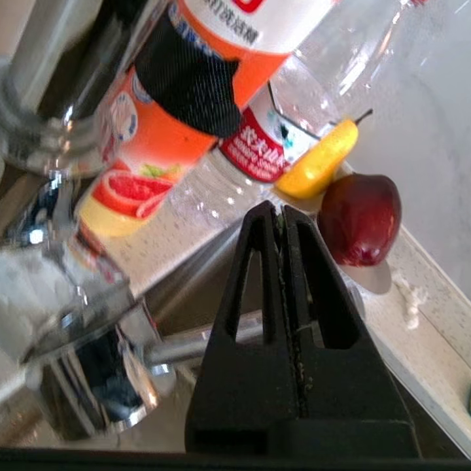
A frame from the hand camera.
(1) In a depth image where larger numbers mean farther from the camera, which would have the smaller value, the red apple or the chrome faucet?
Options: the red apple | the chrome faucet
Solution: the chrome faucet
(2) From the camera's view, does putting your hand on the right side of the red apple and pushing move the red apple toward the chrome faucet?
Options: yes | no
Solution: yes
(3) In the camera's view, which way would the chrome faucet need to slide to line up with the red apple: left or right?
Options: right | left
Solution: right
